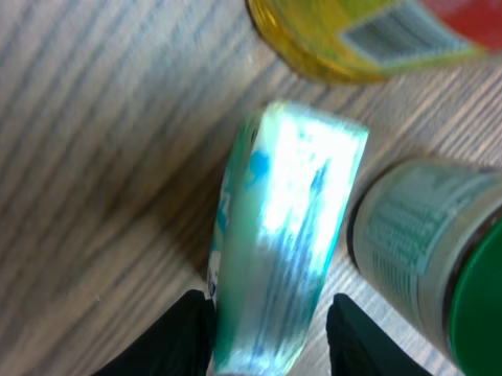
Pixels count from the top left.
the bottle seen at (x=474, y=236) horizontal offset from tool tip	Right 56 mm.
